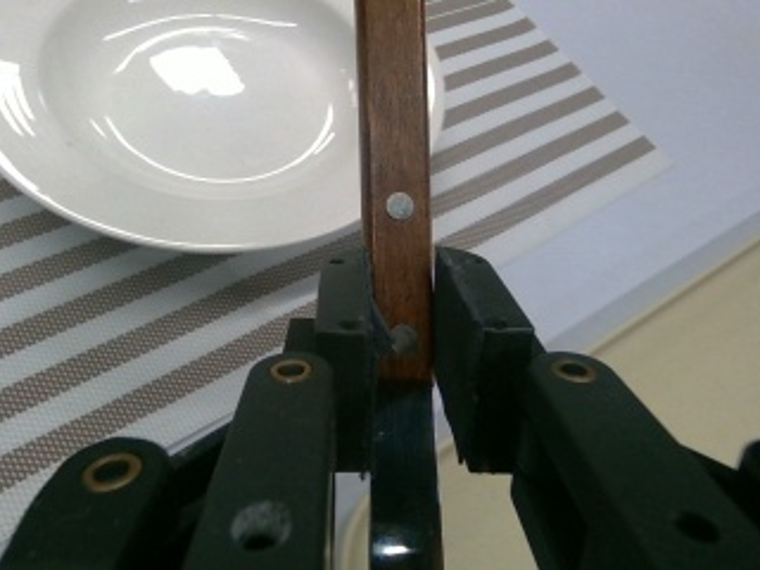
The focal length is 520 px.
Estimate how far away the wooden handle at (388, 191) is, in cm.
10.6
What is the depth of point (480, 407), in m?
0.078
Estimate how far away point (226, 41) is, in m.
0.272
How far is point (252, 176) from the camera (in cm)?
23.7
